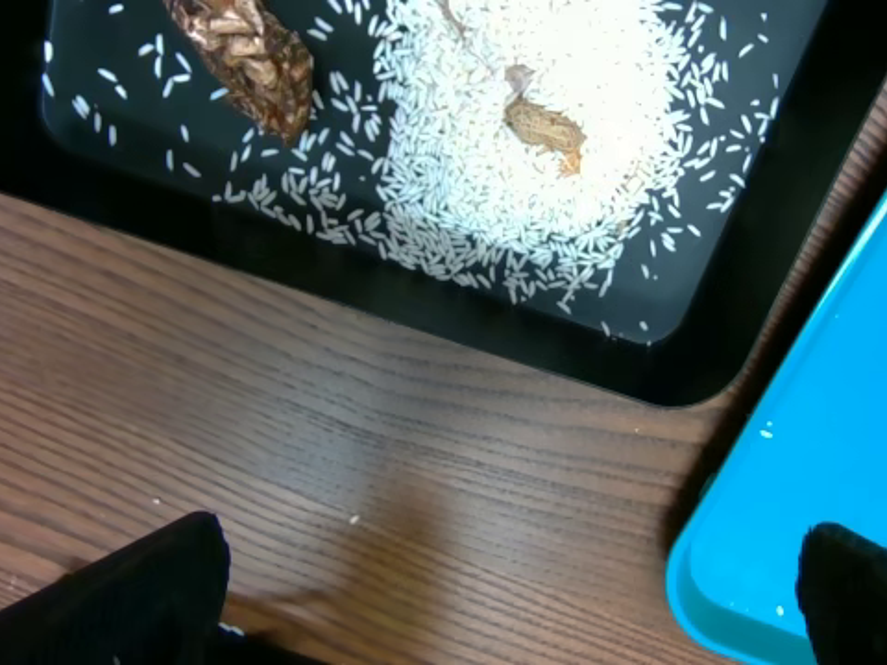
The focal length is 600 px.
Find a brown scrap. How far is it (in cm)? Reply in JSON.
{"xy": [257, 58], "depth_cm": 18.1}
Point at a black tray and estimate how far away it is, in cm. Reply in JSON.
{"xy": [19, 148], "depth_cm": 19.8}
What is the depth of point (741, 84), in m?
0.211
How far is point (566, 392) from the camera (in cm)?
25.0
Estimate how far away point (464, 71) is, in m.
0.205
